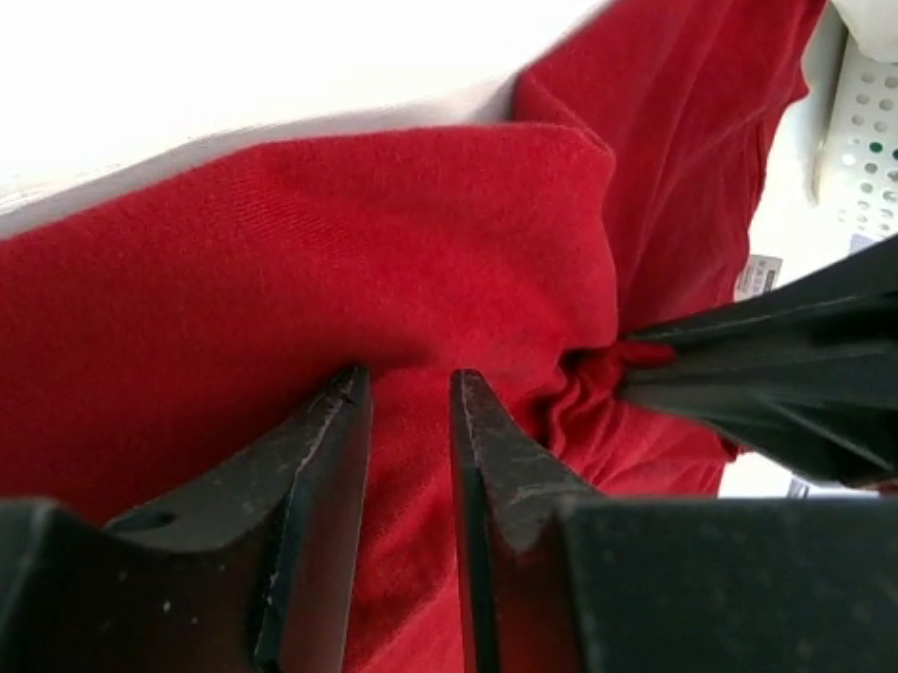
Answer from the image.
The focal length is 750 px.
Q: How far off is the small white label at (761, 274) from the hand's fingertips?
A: roughly 29.3 cm
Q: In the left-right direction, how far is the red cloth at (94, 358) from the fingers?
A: Probably 4.1 cm left.
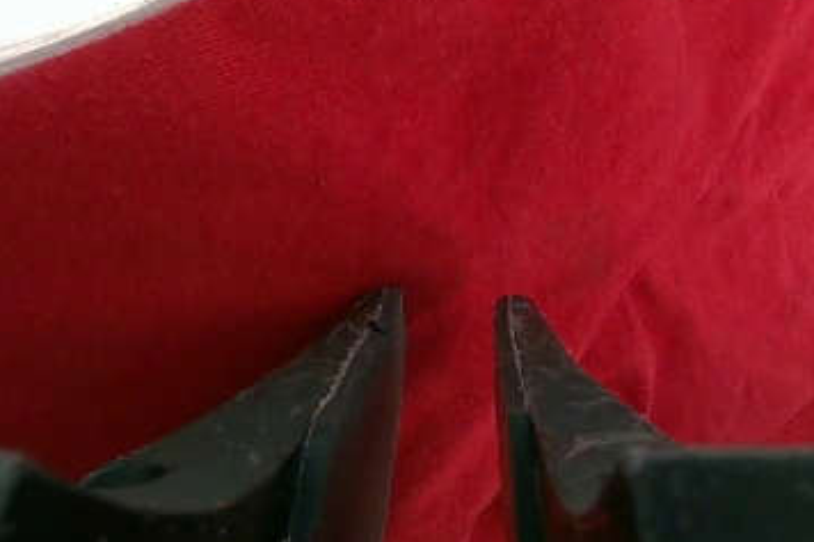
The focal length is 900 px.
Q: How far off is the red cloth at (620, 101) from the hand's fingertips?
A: roughly 5.4 cm
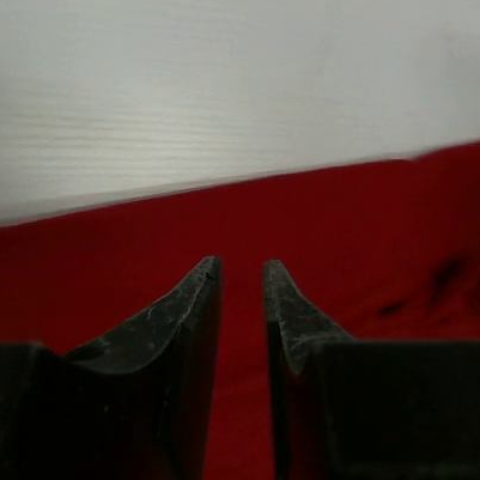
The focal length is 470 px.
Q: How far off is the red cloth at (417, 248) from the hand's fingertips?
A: roughly 21.4 cm
